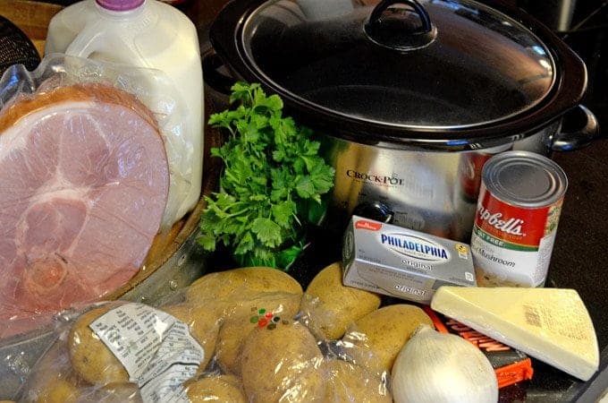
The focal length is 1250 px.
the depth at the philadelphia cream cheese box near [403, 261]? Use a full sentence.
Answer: From the viewpoint of this photo, the philadelphia cream cheese box near [403, 261] is 104.4 cm away.
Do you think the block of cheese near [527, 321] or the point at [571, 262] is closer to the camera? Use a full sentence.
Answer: Of the block of cheese near [527, 321] and the point at [571, 262], the camera is closer to the block of cheese near [527, 321].
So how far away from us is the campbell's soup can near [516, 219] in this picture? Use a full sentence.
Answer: Relative to the camera, the campbell's soup can near [516, 219] sits at a depth of 101.7 cm.
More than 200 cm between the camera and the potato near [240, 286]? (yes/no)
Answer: no
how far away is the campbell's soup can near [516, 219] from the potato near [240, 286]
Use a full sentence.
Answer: The Euclidean distance from the potato near [240, 286] to the campbell's soup can near [516, 219] measures 23.3 cm.
